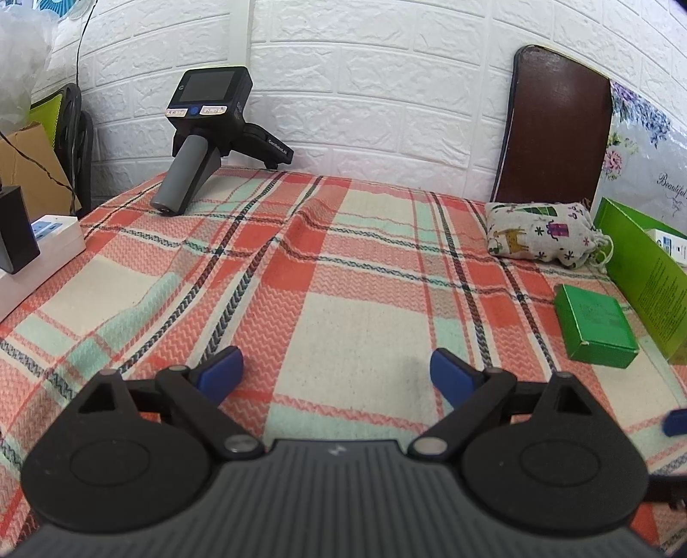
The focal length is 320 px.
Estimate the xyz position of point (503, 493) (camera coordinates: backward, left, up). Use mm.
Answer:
(-41, -30, -39)

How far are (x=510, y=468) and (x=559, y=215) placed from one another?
274 mm

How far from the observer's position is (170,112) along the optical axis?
27.8 centimetres

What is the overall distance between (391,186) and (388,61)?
0.555ft

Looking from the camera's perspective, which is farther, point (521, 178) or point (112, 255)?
point (521, 178)

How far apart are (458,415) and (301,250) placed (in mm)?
181

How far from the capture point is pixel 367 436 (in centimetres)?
11.8

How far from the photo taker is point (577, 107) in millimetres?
300

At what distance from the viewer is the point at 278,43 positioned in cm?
33.9

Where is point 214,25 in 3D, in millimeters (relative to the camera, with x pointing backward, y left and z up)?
(-322, 168, 349)

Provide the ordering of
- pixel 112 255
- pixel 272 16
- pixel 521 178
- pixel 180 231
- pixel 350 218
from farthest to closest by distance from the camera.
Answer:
pixel 521 178 → pixel 272 16 → pixel 350 218 → pixel 180 231 → pixel 112 255

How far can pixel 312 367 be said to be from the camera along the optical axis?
0.146 m

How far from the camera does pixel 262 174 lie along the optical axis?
0.380 metres

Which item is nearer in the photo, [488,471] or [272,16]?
[488,471]

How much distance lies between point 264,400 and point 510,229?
242 millimetres

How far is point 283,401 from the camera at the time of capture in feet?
0.423

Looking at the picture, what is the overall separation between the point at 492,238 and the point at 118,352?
29.3cm

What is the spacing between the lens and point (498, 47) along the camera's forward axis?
29.9 centimetres

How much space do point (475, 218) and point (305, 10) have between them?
34.4 cm

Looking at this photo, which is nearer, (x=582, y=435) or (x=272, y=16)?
(x=582, y=435)

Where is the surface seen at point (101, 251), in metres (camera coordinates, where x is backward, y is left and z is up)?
(-0.213, 0.193, 0.019)

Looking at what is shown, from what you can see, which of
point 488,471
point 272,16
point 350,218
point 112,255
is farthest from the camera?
point 272,16

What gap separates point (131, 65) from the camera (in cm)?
35.3
